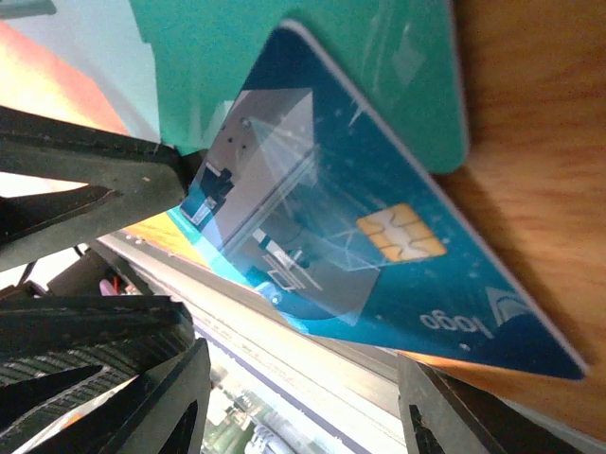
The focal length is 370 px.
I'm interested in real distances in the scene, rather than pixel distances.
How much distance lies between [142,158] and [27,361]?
45 millimetres

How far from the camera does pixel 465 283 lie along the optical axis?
1.91 inches

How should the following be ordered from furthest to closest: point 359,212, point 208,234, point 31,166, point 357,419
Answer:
1. point 357,419
2. point 208,234
3. point 31,166
4. point 359,212

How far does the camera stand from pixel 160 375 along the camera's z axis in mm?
72

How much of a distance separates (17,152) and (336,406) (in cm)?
13.2

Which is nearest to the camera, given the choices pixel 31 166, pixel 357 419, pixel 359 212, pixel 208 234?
pixel 359 212

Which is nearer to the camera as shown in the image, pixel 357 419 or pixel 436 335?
pixel 436 335

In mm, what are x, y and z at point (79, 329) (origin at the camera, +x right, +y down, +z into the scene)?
(-36, 17, 60)

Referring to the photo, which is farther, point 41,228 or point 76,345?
point 41,228

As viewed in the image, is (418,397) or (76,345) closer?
(76,345)

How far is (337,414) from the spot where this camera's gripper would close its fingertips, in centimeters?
7.2

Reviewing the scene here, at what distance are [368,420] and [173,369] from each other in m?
0.084

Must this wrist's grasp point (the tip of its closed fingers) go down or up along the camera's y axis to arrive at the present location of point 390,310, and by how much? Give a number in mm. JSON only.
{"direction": "up", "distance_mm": 18}

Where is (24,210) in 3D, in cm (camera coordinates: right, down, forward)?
(-7.4, -0.4, 9.9)

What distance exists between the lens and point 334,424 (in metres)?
0.162

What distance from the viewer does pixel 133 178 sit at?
0.288 ft

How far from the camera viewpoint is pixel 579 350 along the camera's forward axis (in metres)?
0.045

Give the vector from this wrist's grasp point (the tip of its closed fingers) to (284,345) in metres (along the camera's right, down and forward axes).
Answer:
(-0.007, 0.012, 0.046)

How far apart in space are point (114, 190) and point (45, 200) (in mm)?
22

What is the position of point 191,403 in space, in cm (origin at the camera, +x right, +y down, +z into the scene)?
(-2.5, 4.2, 8.6)

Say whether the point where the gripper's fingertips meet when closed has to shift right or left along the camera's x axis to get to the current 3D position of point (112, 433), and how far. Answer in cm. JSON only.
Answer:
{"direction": "left", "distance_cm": 2.8}

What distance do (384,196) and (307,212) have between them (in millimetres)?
18

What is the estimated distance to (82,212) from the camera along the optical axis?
9.5cm

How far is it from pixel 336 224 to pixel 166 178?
0.164ft

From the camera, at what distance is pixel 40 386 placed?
71 mm

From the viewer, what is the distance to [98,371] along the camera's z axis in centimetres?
7.2

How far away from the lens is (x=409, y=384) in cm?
8.8
